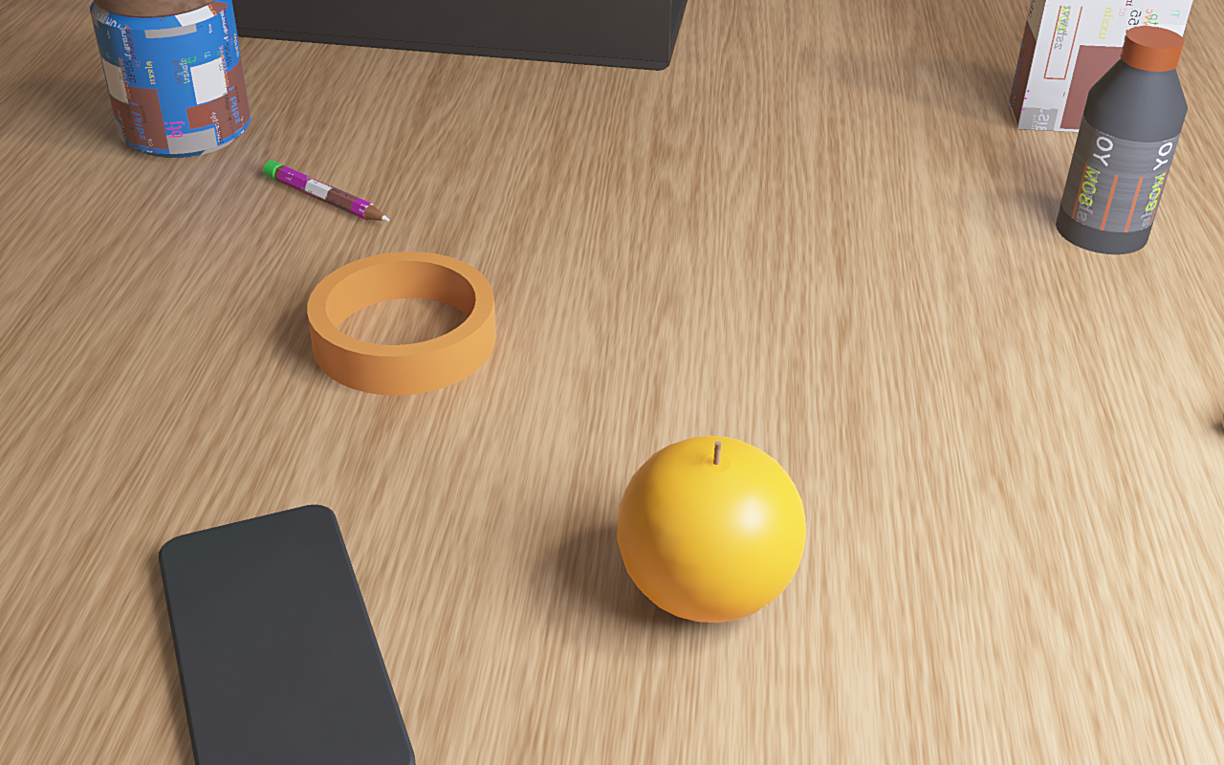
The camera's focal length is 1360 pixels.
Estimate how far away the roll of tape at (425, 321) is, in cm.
66.9
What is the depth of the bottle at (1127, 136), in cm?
74.4
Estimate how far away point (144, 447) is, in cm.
63.6
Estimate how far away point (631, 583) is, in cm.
57.2
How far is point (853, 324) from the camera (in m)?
0.72
